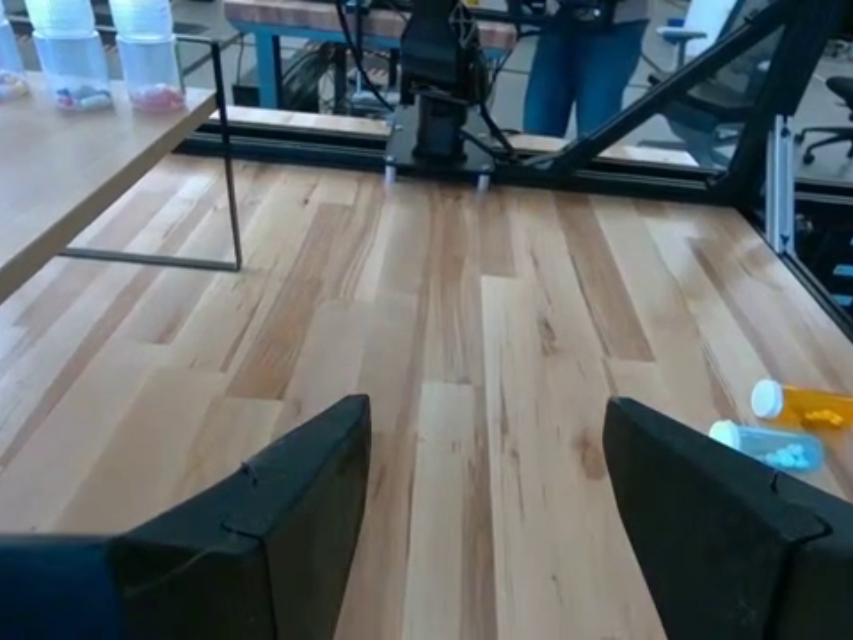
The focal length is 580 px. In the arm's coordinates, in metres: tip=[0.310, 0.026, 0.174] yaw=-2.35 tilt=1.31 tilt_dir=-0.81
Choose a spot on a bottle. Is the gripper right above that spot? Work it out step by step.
Bottle: at (788, 406)
Where the gripper would land: below the picture
Offset right in the picture ≈ 0.234 m
Offset up in the picture ≈ 0.204 m
Picture right, in the arm's axes = (cos(yaw), sin(yaw)) = (cos(-2.35), sin(-2.35)) = (-0.703, -0.711)
Picture up, in the arm's axes = (-sin(yaw), cos(yaw)) = (0.711, -0.703)
Move = offset right · picture right + offset up · picture up = 0.234 · (-0.703, -0.711) + 0.204 · (0.711, -0.703) = (-0.019, -0.310) m
Target = tip + move = (0.310, 0.026) + (-0.019, -0.310) = (0.291, -0.284) m
Distance to move = √((-0.019)² + (-0.310)²) = 0.311 m
Lined up (within 0.02 m)? 0.311 ≥ 0.02, so no
